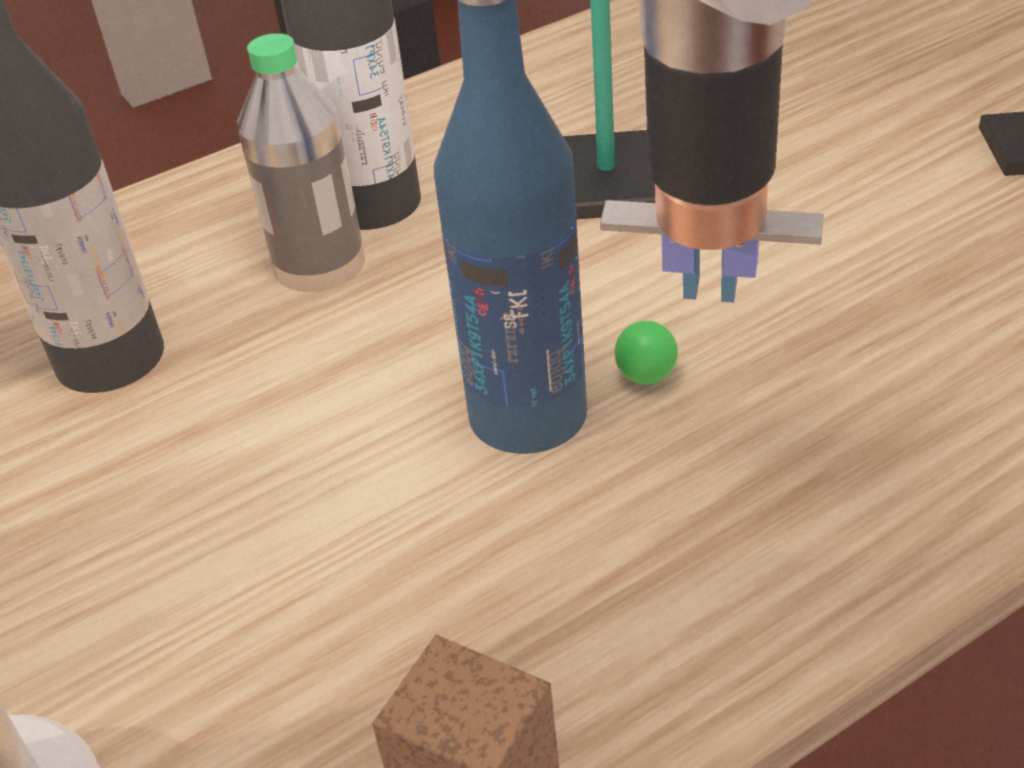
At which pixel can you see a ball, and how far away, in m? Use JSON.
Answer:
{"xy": [646, 352], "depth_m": 0.807}

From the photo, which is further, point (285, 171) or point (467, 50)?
point (285, 171)

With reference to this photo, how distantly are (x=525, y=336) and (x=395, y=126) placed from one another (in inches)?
11.08

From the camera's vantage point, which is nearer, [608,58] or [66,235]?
[66,235]

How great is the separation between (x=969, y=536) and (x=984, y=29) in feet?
1.967

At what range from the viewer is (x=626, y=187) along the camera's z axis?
0.976 meters

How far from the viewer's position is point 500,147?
2.176ft

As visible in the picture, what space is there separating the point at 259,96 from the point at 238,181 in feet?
0.698

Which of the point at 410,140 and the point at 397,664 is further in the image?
the point at 410,140

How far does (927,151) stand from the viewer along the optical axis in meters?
1.006

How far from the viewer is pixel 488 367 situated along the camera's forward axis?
0.756 meters

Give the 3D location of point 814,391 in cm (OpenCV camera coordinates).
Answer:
(19.1, 0.5, 81.8)

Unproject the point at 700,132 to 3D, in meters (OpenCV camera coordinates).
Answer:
(0.088, -0.117, 0.602)

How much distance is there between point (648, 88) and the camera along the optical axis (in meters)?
0.611

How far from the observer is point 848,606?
69.3 centimetres

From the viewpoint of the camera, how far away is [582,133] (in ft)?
3.499

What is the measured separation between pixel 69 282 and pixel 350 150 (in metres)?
0.232

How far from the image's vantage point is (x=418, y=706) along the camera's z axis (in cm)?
57.7
